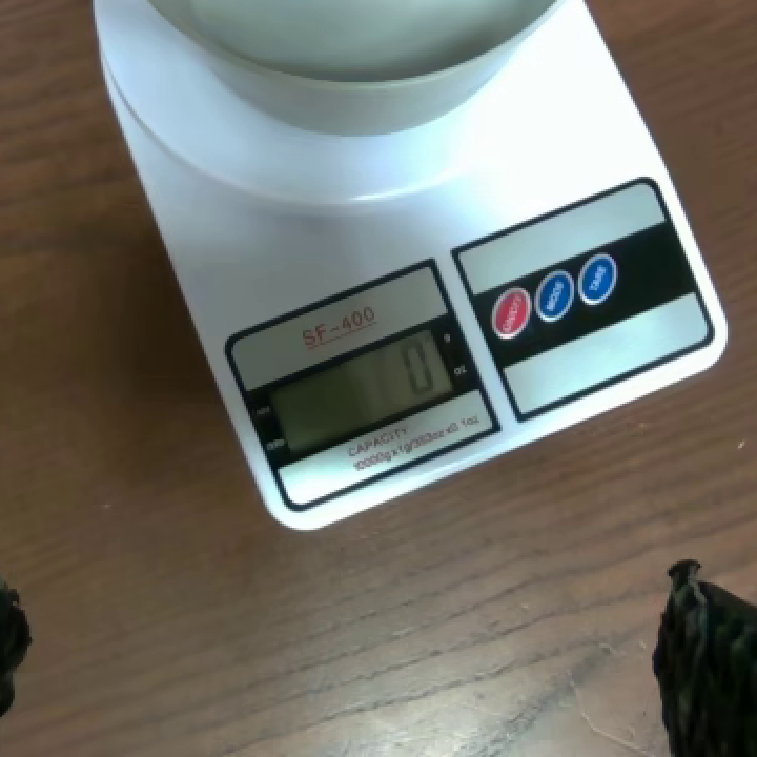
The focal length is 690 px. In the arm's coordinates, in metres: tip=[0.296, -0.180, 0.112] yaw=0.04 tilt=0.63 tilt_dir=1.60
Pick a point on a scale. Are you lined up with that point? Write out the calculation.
Scale: pixel (446, 276)
Spot straight below the gripper: (338, 556)
Error right in the picture ≈ 0.031 m
Error up in the picture ≈ 0.084 m
Picture right, in the arm's axes = (cos(yaw), sin(yaw)) = (cos(0.04), sin(0.04)) = (0.999, 0.040)
Picture up, in the arm's axes = (-sin(yaw), cos(yaw)) = (-0.040, 0.999)
Move = error right × picture right + error up × picture up = 0.031 × (0.999, 0.040) + 0.084 × (-0.040, 0.999) = (0.028, 0.085) m
Target = tip + move = (0.296, -0.180) + (0.028, 0.085) = (0.324, -0.095) m
Length of the move = √(0.028² + 0.085²) = 0.089 m
Lined up (within 0.02 m)? 0.089 ≥ 0.02, so no
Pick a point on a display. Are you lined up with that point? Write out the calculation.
Display: pixel (348, 398)
Spot straight below the gripper: (338, 556)
Error right in the picture ≈ 0.002 m
Error up in the picture ≈ 0.047 m
Picture right, in the arm's axes = (cos(yaw), sin(yaw)) = (cos(0.04), sin(0.04)) = (0.999, 0.040)
Picture up, in the arm's axes = (-sin(yaw), cos(yaw)) = (-0.040, 0.999)
Move = error right × picture right + error up × picture up = 0.002 × (0.999, 0.040) + 0.047 × (-0.040, 0.999) = (0.000, 0.047) m
Target = tip + move = (0.296, -0.180) + (0.000, 0.047) = (0.296, -0.133) m
Length of the move = √(0.000² + 0.047²) = 0.047 m
Lined up (within 0.02 m)? 0.047 ≥ 0.02, so no
